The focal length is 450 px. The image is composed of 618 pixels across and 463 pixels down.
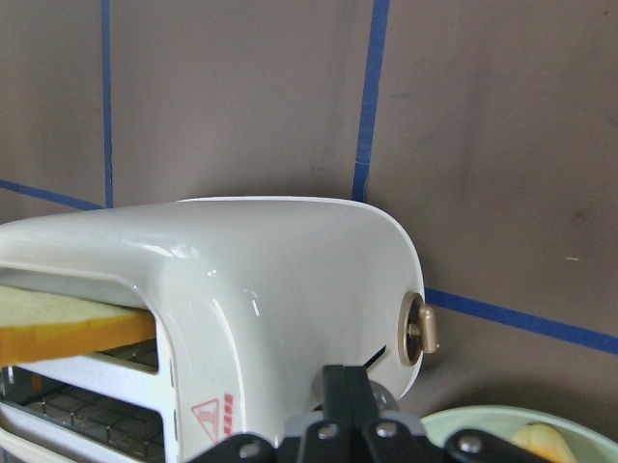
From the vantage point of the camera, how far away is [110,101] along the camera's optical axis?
38.8 cm

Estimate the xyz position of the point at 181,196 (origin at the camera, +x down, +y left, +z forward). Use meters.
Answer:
(-0.027, 0.110, 0.368)

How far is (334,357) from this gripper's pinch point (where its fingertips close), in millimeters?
18

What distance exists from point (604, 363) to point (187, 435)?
21.9 cm

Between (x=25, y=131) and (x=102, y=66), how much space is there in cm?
14.2

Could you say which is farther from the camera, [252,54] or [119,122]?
[119,122]

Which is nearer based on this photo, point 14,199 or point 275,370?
point 275,370

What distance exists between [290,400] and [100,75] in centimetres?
35.1

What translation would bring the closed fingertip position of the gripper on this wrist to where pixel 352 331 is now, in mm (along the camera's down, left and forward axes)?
(-16, -5, 30)

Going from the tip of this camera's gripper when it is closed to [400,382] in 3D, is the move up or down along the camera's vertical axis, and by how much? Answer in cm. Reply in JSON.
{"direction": "down", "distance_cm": 2.1}

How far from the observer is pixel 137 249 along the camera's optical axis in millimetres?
170

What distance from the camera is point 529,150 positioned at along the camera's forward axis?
240mm

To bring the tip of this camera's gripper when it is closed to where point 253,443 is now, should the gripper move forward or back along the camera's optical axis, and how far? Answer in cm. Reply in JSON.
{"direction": "back", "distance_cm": 5.5}

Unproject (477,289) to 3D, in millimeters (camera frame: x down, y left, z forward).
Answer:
(37, -97, 268)

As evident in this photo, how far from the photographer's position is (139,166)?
0.385m

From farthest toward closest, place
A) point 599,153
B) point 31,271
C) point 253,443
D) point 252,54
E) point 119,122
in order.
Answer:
point 119,122, point 252,54, point 599,153, point 31,271, point 253,443

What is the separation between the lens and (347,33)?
0.904 ft

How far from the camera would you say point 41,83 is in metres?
0.428

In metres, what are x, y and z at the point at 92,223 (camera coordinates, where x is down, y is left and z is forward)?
(-0.002, 0.098, 0.196)

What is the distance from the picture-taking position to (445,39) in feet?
0.818

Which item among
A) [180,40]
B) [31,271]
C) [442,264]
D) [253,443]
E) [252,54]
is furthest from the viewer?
[180,40]

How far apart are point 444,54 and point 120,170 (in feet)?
0.955

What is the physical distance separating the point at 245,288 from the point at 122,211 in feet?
0.328

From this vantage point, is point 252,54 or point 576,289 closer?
point 576,289

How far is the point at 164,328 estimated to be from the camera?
16.2cm

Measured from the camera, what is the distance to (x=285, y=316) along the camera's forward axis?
6.26 inches

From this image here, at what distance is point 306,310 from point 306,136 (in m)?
0.164
